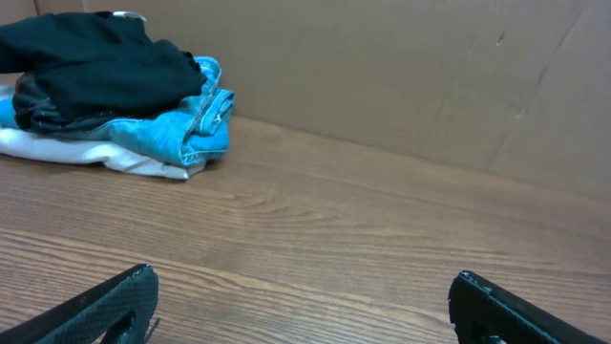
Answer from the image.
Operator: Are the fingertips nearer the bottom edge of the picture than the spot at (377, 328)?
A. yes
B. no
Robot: B. no
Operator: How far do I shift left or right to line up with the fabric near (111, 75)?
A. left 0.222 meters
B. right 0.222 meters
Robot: A. left 0.222 meters
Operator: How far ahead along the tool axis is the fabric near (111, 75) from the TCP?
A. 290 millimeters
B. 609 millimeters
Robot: A. 290 millimeters
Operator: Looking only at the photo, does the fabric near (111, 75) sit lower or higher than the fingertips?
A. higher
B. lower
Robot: A. higher
